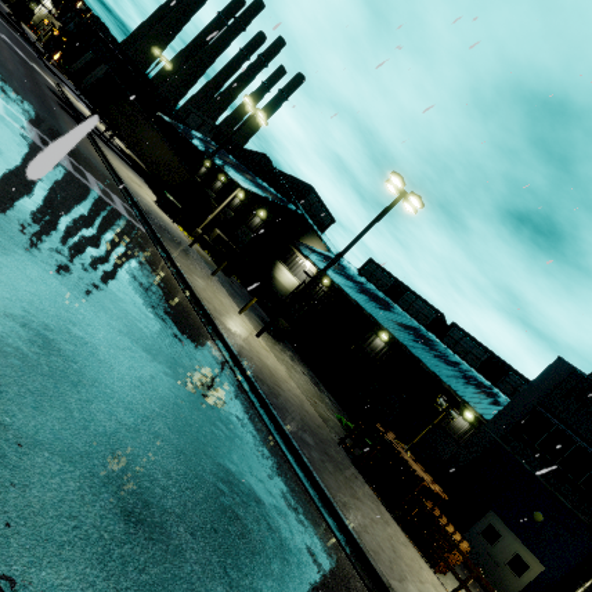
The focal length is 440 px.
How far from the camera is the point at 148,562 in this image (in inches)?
184

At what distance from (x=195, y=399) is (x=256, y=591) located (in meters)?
4.63

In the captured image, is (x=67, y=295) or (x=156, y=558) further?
(x=67, y=295)

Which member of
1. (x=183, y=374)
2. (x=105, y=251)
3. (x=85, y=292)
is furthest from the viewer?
(x=105, y=251)

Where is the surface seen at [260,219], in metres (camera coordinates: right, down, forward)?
(-3.26, -6.96, 42.82)

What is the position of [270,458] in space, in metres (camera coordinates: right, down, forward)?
(-0.62, 3.93, 10.30)

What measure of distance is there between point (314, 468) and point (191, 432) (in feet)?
15.4

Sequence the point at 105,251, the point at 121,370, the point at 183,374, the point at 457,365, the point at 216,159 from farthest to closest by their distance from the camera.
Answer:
the point at 216,159
the point at 457,365
the point at 105,251
the point at 183,374
the point at 121,370

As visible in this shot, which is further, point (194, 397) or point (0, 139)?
point (0, 139)

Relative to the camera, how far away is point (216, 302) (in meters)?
20.2

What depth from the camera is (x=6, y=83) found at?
23.4 meters

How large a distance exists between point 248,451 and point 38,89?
33003mm

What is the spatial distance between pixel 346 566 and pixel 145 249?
1414 centimetres

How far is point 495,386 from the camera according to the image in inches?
1255

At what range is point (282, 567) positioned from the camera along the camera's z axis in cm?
670

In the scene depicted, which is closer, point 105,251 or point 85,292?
point 85,292

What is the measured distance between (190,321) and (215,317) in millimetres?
2409

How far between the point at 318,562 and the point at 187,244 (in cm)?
2361

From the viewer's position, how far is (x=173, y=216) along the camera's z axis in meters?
32.6

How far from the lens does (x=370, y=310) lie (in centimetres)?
3099

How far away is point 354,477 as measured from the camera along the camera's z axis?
14327 mm

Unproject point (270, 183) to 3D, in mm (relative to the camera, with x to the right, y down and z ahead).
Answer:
(-2446, -10776, 45116)

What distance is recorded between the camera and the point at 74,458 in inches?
203
